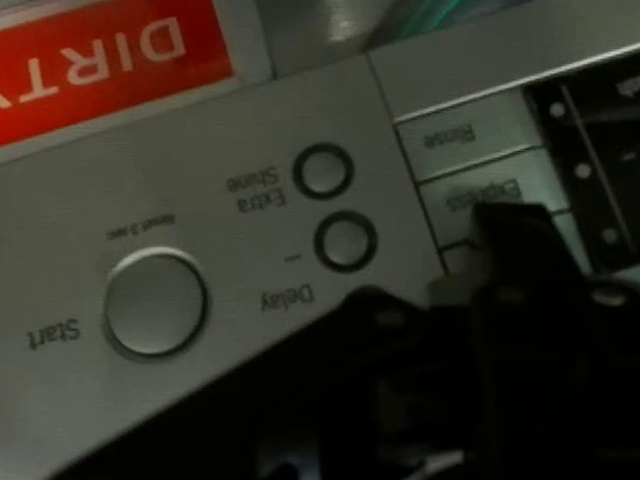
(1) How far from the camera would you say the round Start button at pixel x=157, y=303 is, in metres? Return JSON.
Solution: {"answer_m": 0.176}
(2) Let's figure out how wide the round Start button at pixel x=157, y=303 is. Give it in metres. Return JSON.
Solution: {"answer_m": 0.022}
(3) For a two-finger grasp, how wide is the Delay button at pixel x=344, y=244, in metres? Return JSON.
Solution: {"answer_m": 0.013}
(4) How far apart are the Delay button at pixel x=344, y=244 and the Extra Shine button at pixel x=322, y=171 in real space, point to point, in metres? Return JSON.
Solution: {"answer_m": 0.017}
